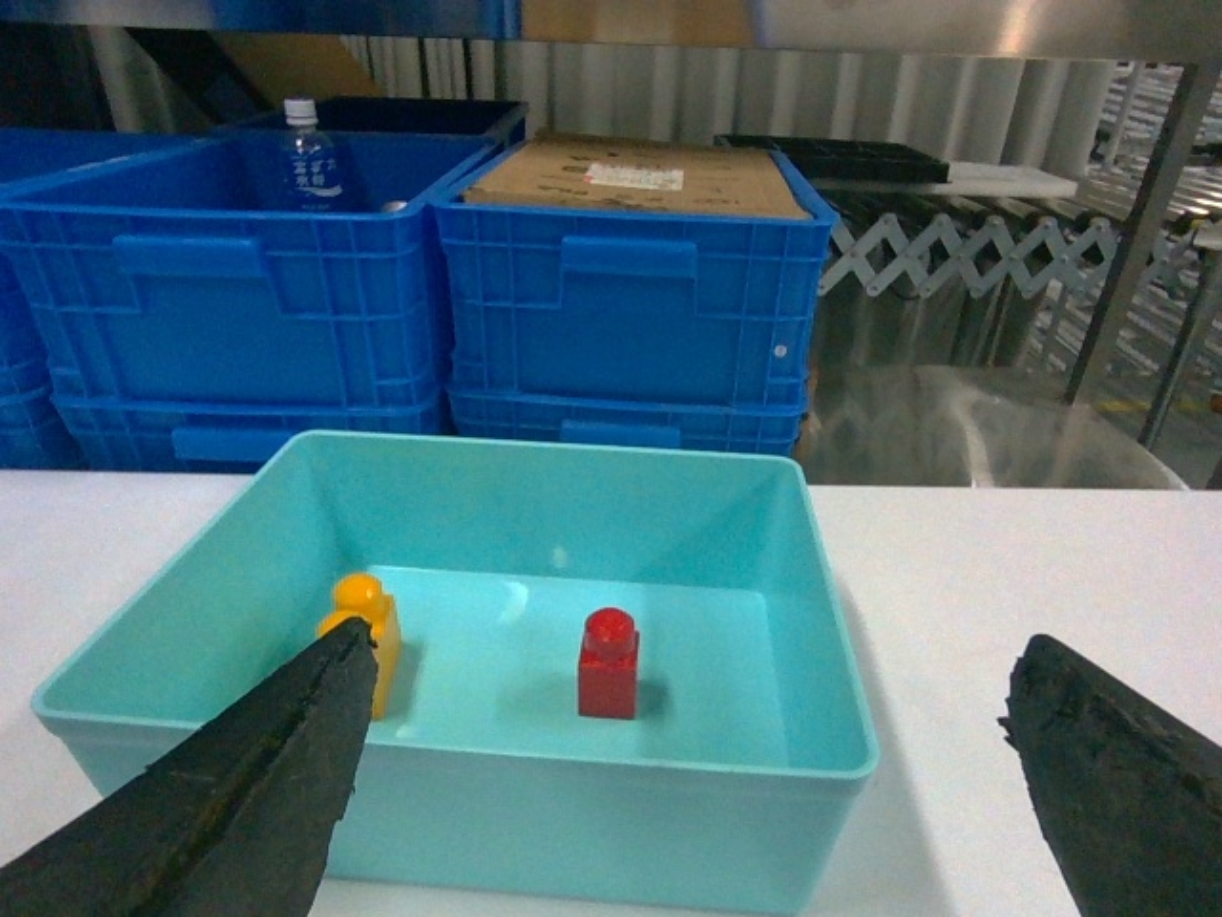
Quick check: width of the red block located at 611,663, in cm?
3.1 centimeters

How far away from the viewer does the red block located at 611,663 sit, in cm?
38.9 centimeters

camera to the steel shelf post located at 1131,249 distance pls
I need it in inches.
39.6 inches

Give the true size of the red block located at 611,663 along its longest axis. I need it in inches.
2.3 inches

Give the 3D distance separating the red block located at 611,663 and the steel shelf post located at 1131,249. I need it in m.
0.993 meters

